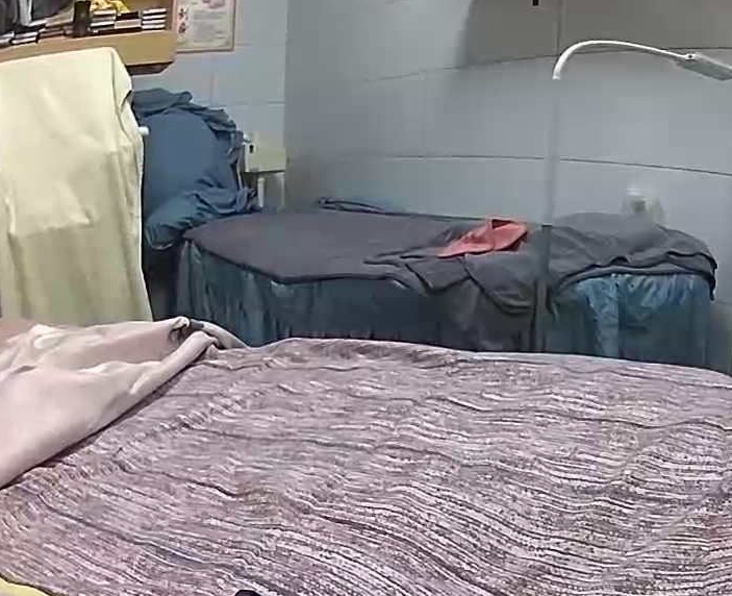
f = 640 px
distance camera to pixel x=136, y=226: 64 in.
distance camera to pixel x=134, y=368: 27 in.
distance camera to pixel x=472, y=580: 13 in.
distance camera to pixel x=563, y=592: 13 in.
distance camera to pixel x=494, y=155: 75 in.
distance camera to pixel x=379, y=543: 14 in.
